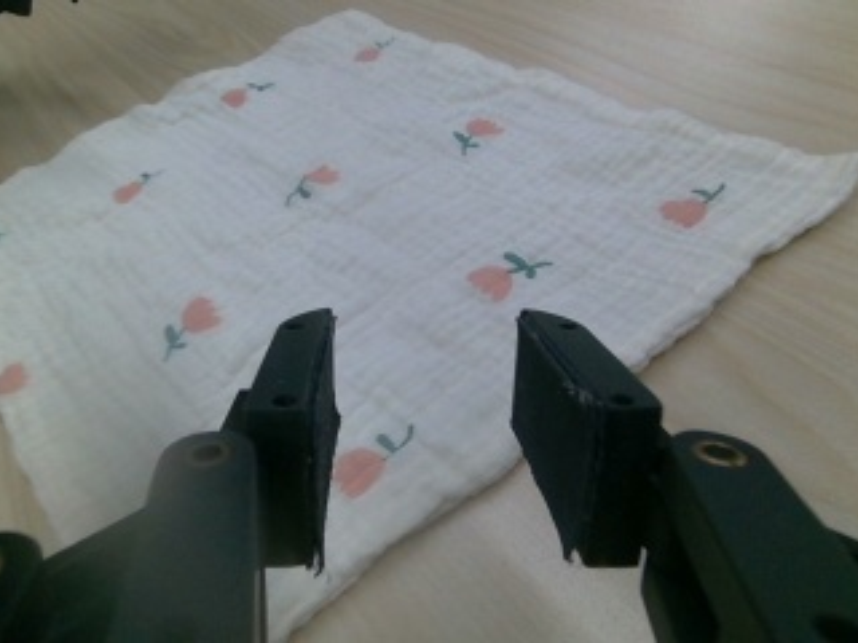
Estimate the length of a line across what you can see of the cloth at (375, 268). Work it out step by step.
Physical span ≈ 28.0 cm
Endpoints: (24, 467), (656, 110)
Span in pixels = √((656 − 24)² + (467 − 110)²) = 726 px
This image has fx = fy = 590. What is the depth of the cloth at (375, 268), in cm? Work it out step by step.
Depth = focal length × physical span ÷ span in pixels = 590 × 28.0 ÷ 726 = 22.8 cm
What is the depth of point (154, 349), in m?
0.212
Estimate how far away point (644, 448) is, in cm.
7.2
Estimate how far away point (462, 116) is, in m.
0.270
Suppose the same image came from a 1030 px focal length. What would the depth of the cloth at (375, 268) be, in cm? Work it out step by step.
Depth = focal length × physical span ÷ span in pixels = 1030 × 28.0 ÷ 726 = 39.7 cm
